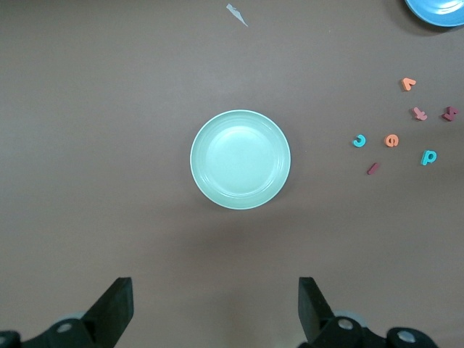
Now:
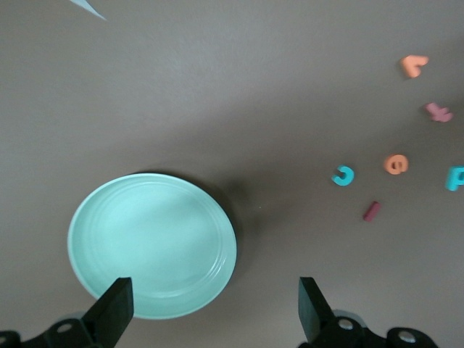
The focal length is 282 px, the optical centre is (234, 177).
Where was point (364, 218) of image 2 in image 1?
[367, 172]
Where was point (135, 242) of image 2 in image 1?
[226, 157]
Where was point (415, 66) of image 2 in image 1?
[408, 84]
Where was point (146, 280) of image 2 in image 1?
[225, 184]
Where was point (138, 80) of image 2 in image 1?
[254, 61]
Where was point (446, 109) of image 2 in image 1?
[424, 113]
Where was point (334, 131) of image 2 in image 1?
[357, 113]
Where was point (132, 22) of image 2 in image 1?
[260, 30]
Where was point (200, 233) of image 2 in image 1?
[267, 159]
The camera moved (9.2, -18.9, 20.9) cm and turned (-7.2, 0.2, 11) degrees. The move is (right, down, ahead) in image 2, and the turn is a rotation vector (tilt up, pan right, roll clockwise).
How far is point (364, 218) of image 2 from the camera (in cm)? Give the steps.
Match in image 1: (367, 172)
Lens distortion: small
Corrected for the turn = (367, 172) rotated by (7.2, -0.2, -11) degrees = (361, 111)
Parallax in y = 111 - 218 = -107 px
Pixels from centre = 111 - 177 = -66 px
Depth = (focal length * move down - pixels from centre * move ahead) / parallax = (282 * (-18.9) - (-66) * 20.9) / (-107) = (-5329.8 - (-1379.4)) / (-107) = -3950.4 / (-107) = 36.9 cm
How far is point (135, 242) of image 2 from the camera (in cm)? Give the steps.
Match in image 1: (226, 157)
Lens distortion: small
Corrected for the turn = (226, 157) rotated by (7.2, -0.2, -11) degrees = (218, 123)
Parallax in y = 123 - 242 = -119 px
Pixels from centre = 123 - 177 = -54 px
Depth = (focal length * move down - pixels from centre * move ahead) / parallax = (282 * (-18.9) - (-54) * 20.9) / (-119) = (-5329.8 - (-1128.6)) / (-119) = -4201.2 / (-119) = 35.3 cm
